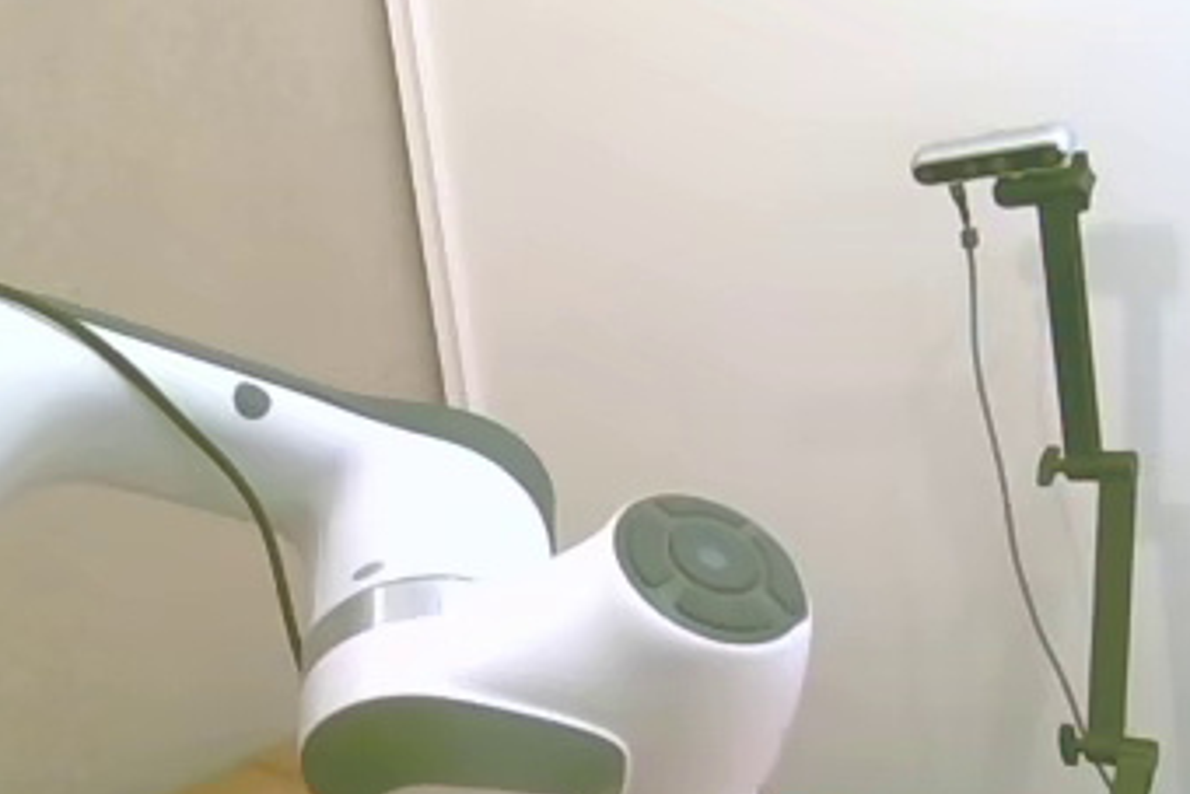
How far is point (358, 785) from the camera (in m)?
0.452
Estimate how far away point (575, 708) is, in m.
0.452
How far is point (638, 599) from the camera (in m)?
0.438
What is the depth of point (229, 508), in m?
0.520
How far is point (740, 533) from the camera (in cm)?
46.7
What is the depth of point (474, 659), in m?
0.446
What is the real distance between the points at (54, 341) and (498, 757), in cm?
19.5
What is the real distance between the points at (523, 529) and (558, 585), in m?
0.063
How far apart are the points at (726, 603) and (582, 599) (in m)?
0.046
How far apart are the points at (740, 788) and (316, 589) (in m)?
0.170
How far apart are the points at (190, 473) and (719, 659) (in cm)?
20.5
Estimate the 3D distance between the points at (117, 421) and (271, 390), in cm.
5.8
